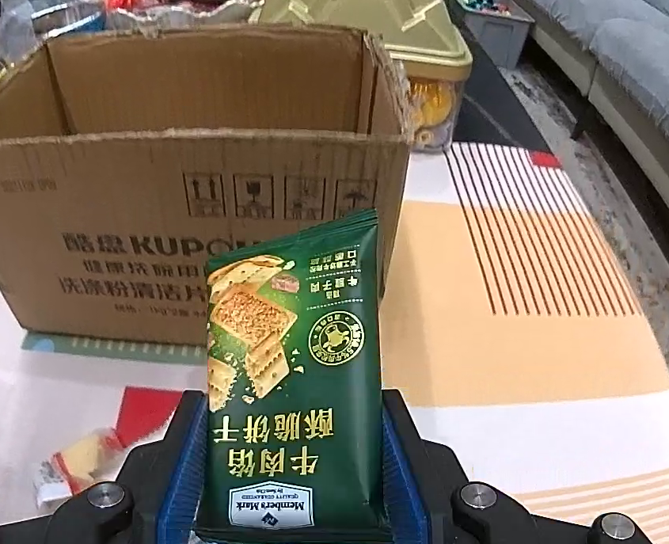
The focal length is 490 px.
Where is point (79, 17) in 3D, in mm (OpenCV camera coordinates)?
(-234, -241, 367)

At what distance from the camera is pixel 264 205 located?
0.670ft

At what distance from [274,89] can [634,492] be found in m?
0.351

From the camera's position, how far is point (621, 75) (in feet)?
3.088

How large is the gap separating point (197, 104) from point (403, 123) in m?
0.178

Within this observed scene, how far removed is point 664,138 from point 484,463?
955mm

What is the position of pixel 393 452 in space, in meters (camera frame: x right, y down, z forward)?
(0.012, 0.037, 0.094)

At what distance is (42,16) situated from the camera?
0.361 metres

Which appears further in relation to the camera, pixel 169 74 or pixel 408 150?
pixel 169 74

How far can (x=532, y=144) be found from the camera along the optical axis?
488 mm

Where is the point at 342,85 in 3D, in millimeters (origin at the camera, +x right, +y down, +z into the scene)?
(7, -125, 310)

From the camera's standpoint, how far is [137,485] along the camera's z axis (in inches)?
3.04

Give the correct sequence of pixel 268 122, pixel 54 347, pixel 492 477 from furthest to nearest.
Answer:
pixel 268 122 → pixel 54 347 → pixel 492 477

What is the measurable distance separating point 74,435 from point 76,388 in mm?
32

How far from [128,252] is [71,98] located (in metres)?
0.167

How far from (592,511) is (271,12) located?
44.6 cm

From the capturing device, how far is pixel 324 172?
0.193 meters

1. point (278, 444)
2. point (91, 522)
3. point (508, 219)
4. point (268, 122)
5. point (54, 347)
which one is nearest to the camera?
point (91, 522)

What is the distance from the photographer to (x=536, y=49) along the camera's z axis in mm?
1650

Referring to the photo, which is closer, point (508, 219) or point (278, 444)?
point (278, 444)

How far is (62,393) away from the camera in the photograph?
10.13 inches

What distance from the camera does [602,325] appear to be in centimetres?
32.6
